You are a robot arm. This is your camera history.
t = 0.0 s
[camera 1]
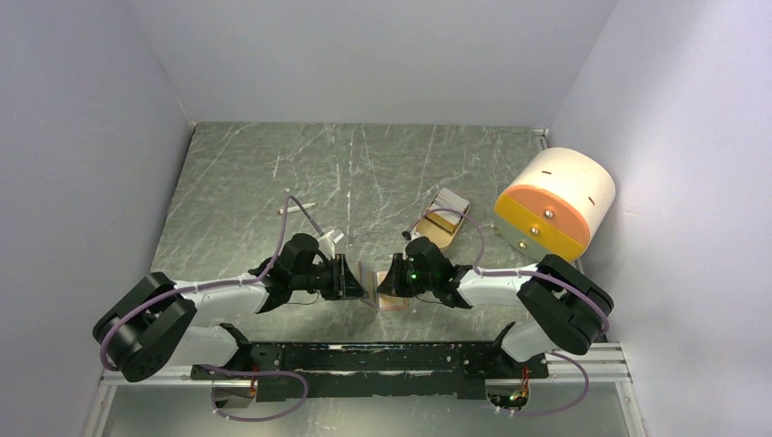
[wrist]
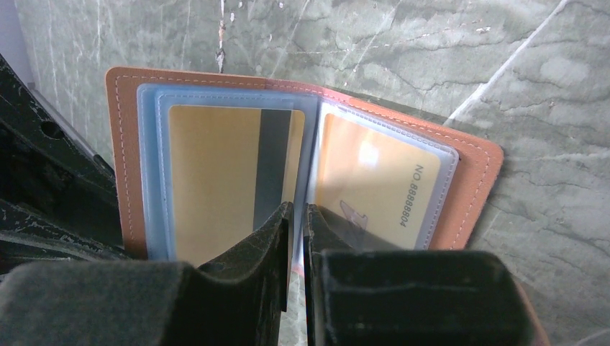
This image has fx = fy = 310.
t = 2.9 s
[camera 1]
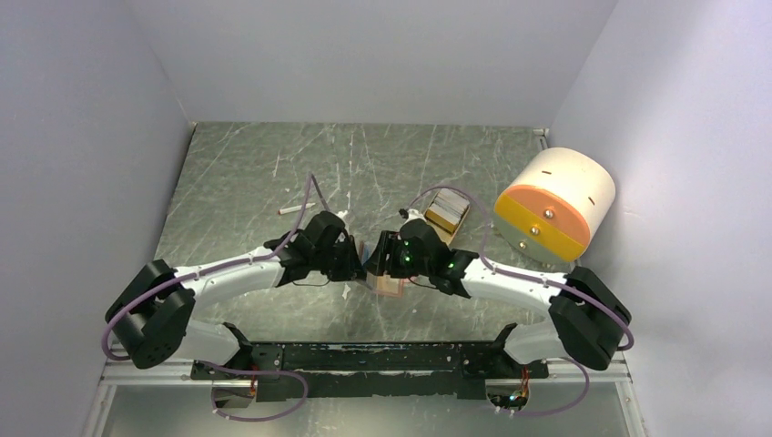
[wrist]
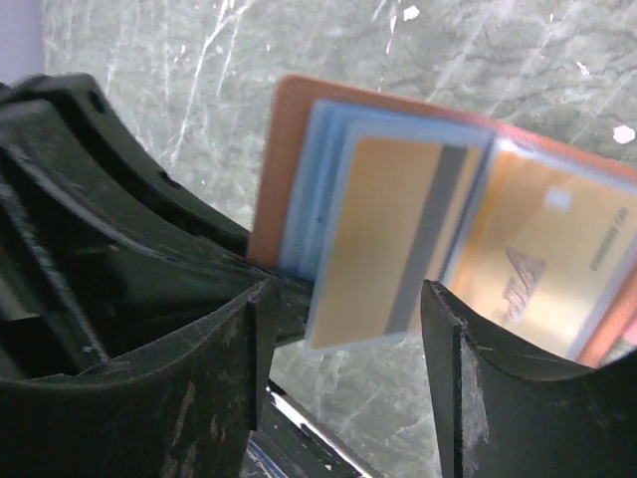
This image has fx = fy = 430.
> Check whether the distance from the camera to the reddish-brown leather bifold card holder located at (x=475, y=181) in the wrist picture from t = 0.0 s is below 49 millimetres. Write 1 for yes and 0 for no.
0
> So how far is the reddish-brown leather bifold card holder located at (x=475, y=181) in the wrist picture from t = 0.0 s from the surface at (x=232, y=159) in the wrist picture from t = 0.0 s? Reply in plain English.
About 92 millimetres.
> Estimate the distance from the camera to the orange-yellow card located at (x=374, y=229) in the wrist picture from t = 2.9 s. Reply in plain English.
Around 159 millimetres.
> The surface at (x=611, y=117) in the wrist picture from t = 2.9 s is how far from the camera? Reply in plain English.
It's about 151 millimetres away.
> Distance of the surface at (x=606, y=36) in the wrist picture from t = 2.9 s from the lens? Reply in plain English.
The surface at (x=606, y=36) in the wrist picture from t = 2.9 s sits about 148 millimetres away.
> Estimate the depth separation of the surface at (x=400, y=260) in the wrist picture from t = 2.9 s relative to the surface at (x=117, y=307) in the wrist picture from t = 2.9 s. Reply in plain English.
Roughly 31 millimetres farther from the camera.
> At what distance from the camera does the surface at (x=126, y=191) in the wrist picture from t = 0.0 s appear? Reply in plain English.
126 millimetres, roughly.
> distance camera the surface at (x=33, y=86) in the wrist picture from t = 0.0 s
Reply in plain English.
The surface at (x=33, y=86) in the wrist picture from t = 0.0 s sits about 512 millimetres away.
